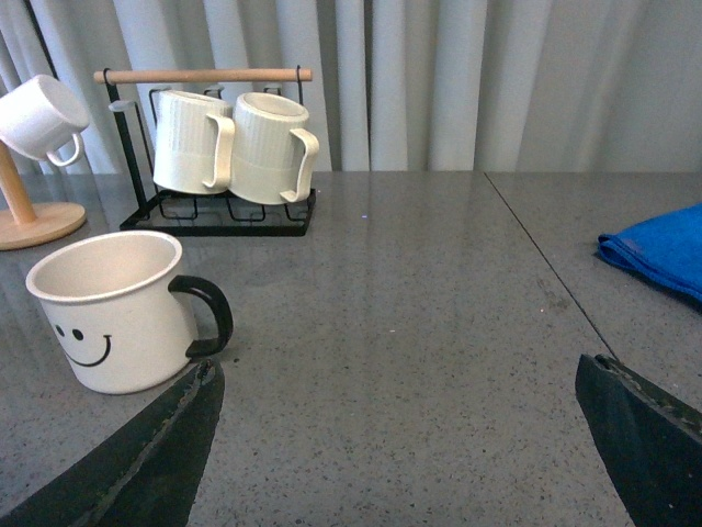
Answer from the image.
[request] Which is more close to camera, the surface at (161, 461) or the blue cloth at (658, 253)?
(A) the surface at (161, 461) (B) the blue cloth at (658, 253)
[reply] A
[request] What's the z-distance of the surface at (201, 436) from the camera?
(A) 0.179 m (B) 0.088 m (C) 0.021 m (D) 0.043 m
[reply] B
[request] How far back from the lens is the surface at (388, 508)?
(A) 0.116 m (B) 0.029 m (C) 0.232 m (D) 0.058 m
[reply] C
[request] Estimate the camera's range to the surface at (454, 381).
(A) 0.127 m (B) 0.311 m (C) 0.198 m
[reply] B
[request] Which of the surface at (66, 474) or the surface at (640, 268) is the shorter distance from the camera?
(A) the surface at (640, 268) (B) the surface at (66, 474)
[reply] B
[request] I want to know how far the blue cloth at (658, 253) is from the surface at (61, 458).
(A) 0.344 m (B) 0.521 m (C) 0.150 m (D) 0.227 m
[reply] B
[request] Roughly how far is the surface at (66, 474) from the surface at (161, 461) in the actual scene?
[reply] 0.014 m
